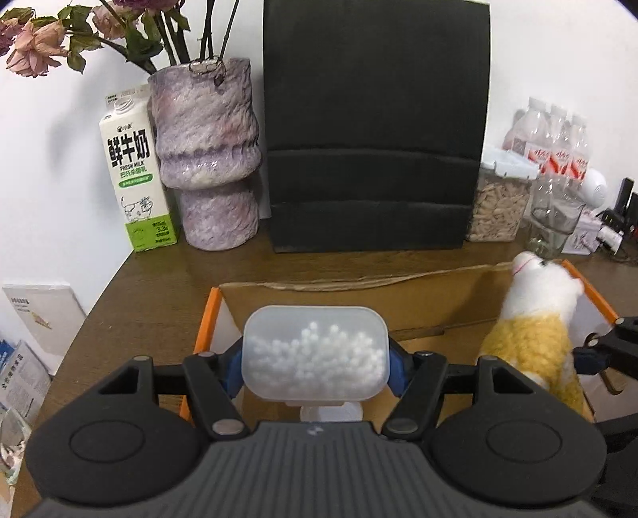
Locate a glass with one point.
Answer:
(554,227)

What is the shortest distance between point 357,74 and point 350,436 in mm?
315

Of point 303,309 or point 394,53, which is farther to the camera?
point 394,53

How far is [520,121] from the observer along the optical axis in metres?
0.352

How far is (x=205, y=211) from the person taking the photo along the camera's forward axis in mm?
348

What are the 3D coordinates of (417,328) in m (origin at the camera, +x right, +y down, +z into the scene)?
(0.091, 0.056, 0.255)

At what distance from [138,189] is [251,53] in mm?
238

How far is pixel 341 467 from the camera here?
4.7cm

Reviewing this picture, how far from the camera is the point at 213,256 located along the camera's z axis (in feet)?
1.221

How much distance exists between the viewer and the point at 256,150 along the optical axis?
13.38 inches

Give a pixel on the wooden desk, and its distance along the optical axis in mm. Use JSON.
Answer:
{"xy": [159, 279], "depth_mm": 334}

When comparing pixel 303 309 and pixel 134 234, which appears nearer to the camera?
pixel 303 309

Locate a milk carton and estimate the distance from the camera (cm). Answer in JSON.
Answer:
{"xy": [135, 175], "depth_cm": 32.7}

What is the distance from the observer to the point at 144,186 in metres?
0.340

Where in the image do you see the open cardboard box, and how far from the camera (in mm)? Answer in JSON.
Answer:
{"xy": [359, 285], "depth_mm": 220}

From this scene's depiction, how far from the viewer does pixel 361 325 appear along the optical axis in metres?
0.125

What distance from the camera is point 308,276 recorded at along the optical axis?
0.341 meters

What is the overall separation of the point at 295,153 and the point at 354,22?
0.534ft

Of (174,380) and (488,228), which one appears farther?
(488,228)

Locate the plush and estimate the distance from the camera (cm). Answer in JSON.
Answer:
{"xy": [530, 339], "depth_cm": 12.8}

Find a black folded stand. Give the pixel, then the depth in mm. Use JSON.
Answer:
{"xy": [375, 128], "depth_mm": 295}

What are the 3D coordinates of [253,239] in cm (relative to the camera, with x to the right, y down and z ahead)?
(-8.7, -3.8, 40.2)

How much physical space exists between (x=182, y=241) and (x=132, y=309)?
143 millimetres
